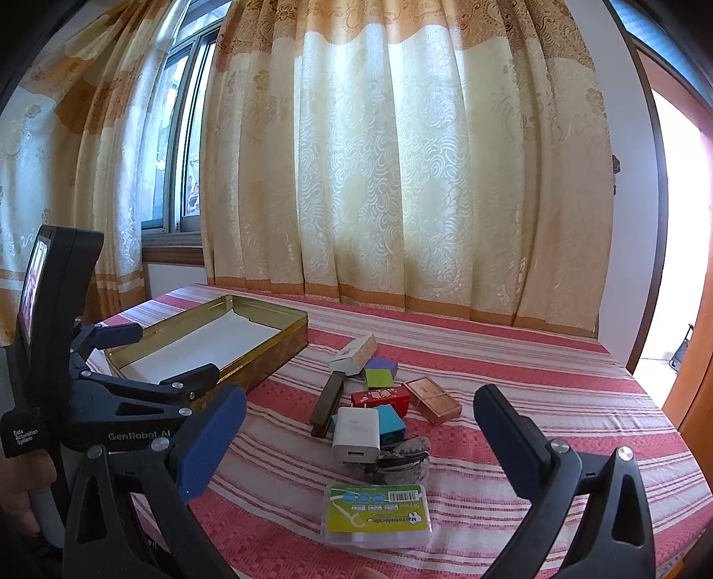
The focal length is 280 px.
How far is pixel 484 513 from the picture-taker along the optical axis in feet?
0.54

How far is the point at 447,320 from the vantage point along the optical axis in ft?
1.92

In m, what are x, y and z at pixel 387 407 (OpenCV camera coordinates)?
(0.028, 0.102, 0.267)

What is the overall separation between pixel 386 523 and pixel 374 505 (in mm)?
18

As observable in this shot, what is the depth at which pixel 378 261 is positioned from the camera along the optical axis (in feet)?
1.94

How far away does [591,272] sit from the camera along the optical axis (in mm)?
461

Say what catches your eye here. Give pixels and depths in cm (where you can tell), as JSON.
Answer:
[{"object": "copper case", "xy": [431, 399], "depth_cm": 30.2}, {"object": "dark bar", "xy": [328, 401], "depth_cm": 28.0}, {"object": "white box", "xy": [357, 350], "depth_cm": 35.7}, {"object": "doorway", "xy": [678, 223]}, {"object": "white charger", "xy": [357, 430], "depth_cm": 20.6}, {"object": "teal block", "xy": [392, 423], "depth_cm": 24.3}]

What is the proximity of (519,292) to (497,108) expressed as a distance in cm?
41.6

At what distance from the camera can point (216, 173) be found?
1.983 ft

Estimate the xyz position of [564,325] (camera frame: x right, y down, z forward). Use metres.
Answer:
(0.499, 0.045, 0.532)

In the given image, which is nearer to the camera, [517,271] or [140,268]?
[517,271]

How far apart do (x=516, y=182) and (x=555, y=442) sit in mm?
552

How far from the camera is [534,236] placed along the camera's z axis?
48.2 centimetres

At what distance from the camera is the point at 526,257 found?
1.663 ft

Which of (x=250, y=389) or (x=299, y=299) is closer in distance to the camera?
(x=250, y=389)

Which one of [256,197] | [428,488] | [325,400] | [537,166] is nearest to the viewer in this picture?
[428,488]

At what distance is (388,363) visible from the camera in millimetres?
371

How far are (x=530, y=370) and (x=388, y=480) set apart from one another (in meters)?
0.34
